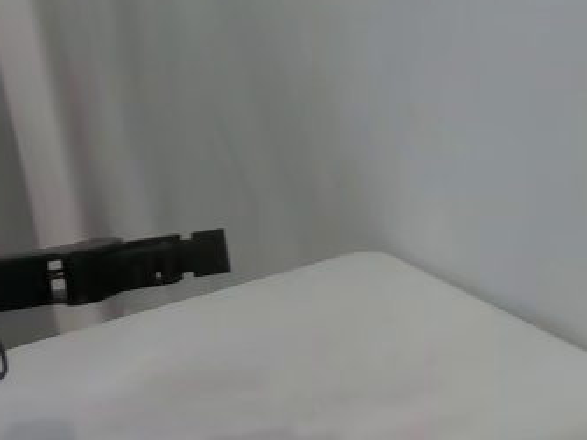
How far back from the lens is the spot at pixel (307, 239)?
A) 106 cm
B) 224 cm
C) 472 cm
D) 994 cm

A

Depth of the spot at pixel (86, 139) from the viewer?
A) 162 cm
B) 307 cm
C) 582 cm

A

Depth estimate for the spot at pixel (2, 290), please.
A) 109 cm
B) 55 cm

B

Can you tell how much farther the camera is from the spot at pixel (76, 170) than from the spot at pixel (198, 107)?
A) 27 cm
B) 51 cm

B

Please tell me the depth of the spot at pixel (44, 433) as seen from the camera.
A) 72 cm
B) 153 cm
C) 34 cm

A

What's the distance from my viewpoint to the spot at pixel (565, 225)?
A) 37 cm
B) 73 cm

B

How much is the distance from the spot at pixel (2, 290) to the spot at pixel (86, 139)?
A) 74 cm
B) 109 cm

B

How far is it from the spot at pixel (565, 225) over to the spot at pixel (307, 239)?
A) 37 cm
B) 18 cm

A

